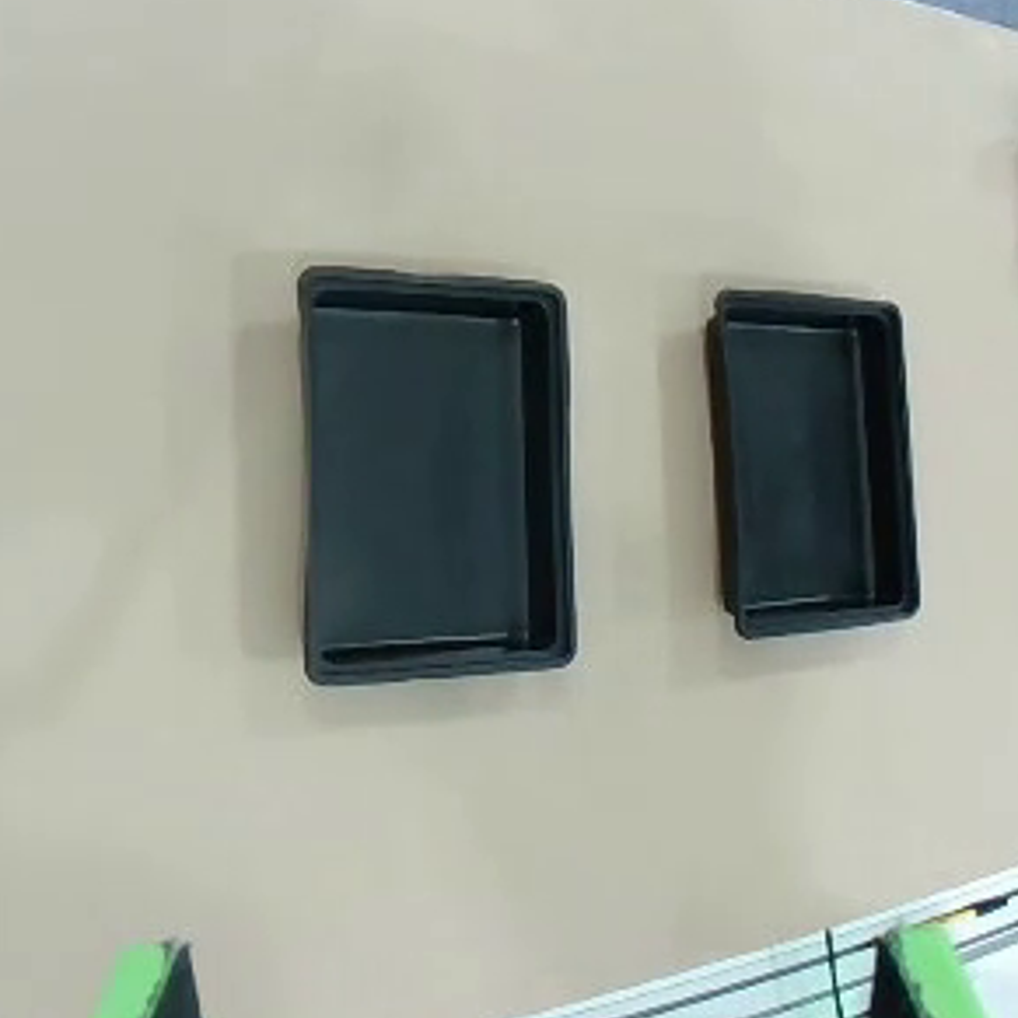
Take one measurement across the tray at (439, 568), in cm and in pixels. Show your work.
True size ~ 12.6 cm
Edges: (310, 477), (566, 474)
Size in the image = sqrt((566 - 310)**2 + (477 - 474)**2) = 256 px
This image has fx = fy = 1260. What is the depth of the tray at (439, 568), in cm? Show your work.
Distance = focal length * true size / size in the image = 1260 * 12.6 / 256 = 62.0 cm
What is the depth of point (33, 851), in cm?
52.9
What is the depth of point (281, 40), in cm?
57.2
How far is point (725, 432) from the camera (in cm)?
67.7
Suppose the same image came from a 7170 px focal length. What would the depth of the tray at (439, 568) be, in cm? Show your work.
Distance = focal length * true size / size in the image = 7170 * 12.6 / 256 = 352.9 cm
